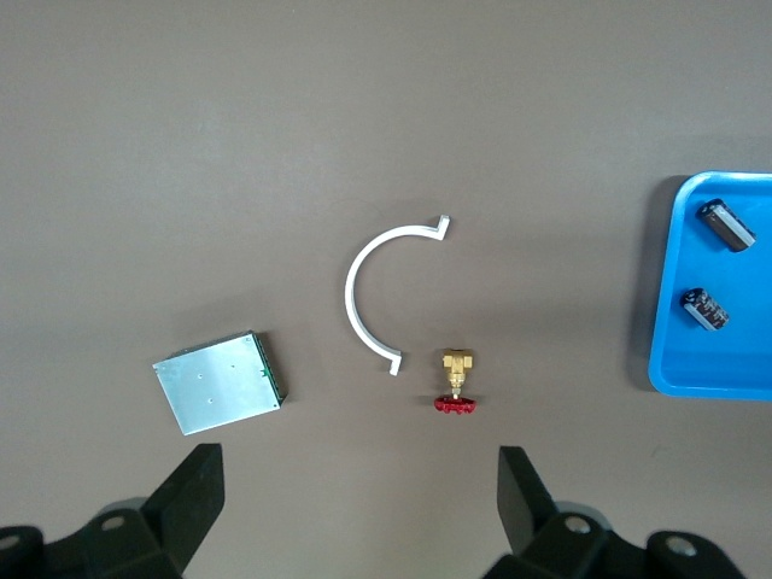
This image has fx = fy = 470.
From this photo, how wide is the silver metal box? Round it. 13 cm.
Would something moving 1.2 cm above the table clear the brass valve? No.
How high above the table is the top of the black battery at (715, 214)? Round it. 3 cm.
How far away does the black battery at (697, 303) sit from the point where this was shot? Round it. 54 cm.
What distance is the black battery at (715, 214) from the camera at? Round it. 52 cm.
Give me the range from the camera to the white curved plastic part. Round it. 53 cm.
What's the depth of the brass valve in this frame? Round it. 56 cm.
